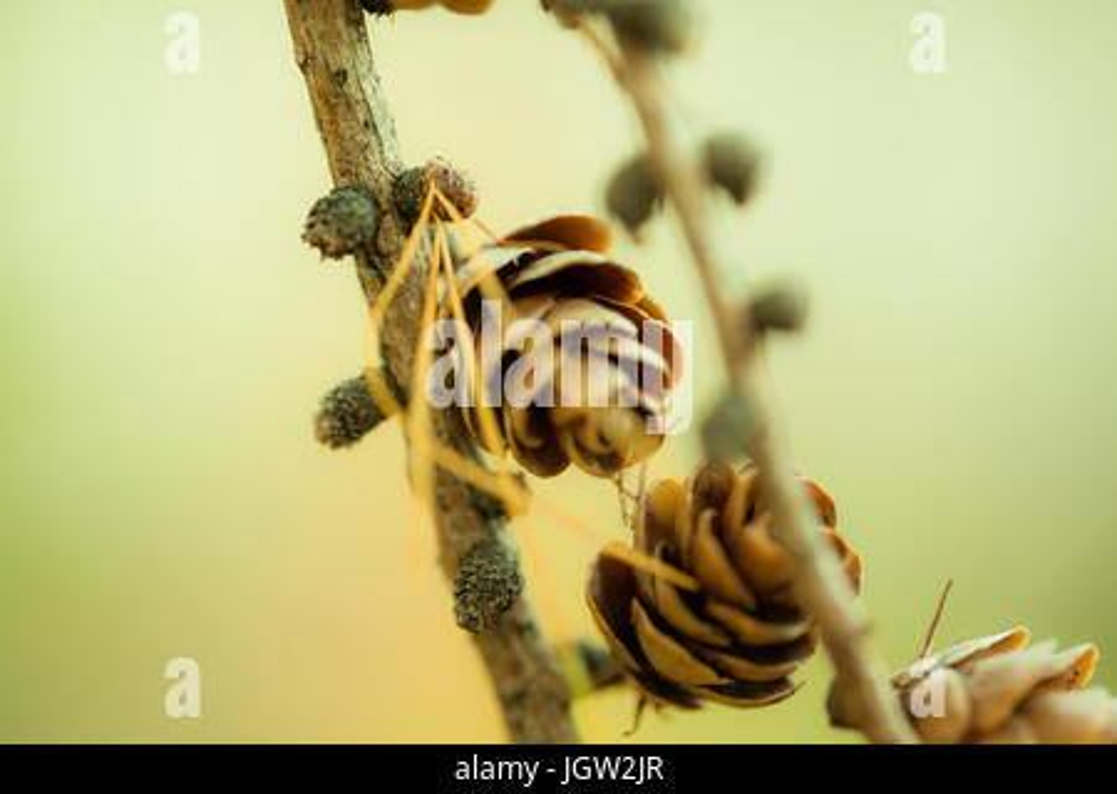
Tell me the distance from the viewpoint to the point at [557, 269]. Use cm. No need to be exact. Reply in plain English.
The camera sees the point at [557, 269] at a depth of 12 centimeters.

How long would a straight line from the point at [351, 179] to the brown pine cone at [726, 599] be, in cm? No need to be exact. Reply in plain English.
The distance of the point at [351, 179] from the brown pine cone at [726, 599] is about 5 centimeters.

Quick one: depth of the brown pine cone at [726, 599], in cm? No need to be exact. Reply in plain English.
The brown pine cone at [726, 599] is at a depth of 12 centimeters.

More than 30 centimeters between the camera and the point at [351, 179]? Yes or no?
no

